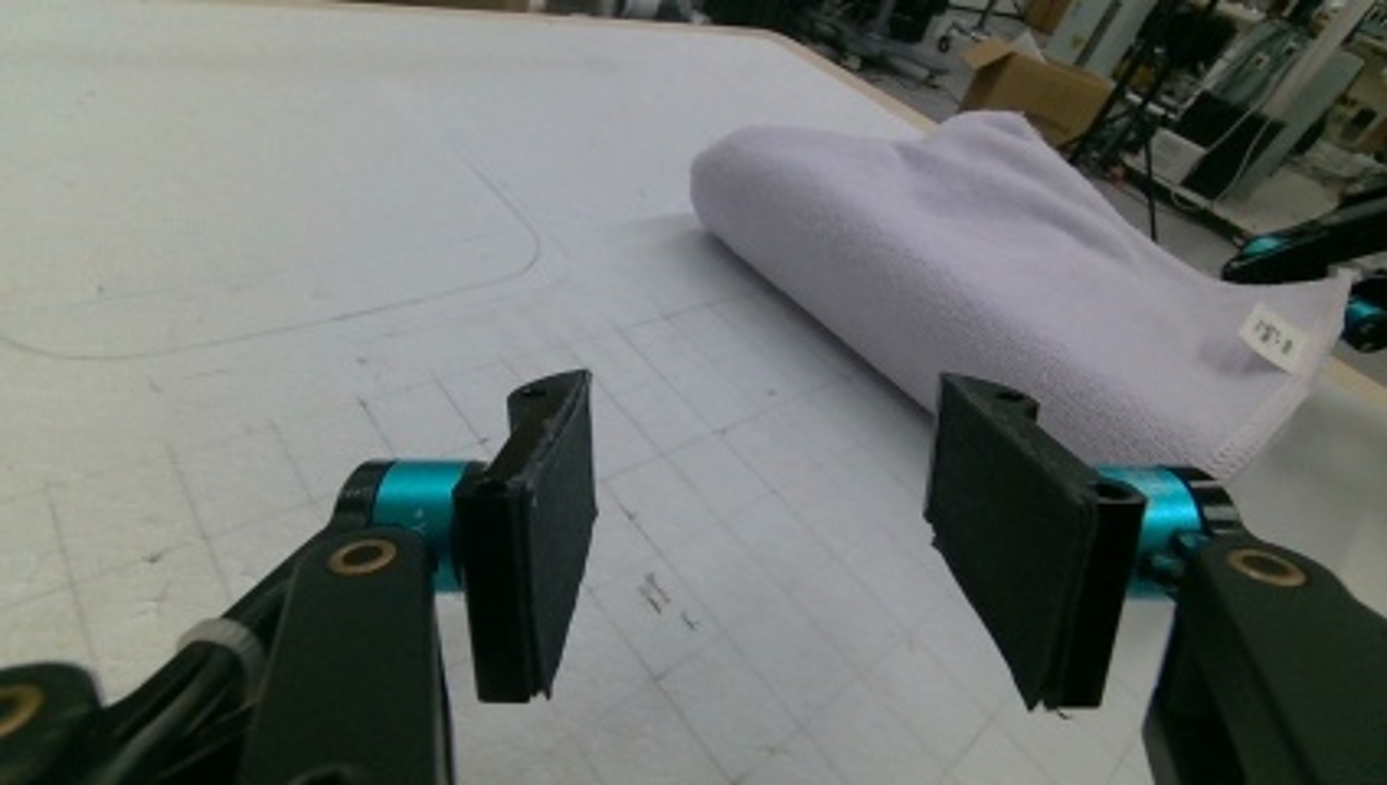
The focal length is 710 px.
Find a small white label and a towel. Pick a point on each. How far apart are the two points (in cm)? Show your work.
Small white label: at (1274, 335), depth: about 22.9 cm
Towel: at (940, 240), depth: about 23.2 cm
Difference across the image: about 11.2 cm
Depth difference = 23.2 - 22.9 = 0.3 cm
Straight-line distance = sqrt(difference across the image^2 + depth difference^2) = sqrt(11.2^2 + 0.3^2) = 11.2 cm
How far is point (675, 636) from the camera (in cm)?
14.9
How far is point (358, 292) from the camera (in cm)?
20.1
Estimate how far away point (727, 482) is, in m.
0.19
